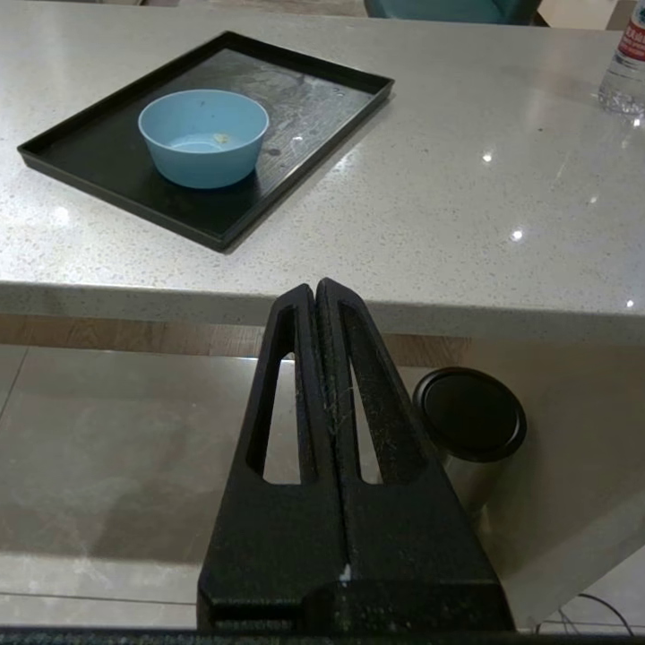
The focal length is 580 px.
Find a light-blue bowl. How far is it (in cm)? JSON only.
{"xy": [202, 126], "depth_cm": 60.3}
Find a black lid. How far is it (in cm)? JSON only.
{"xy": [468, 406], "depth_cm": 105.9}
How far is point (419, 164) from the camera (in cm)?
61.0
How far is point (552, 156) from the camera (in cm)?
63.4
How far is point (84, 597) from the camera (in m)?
1.09
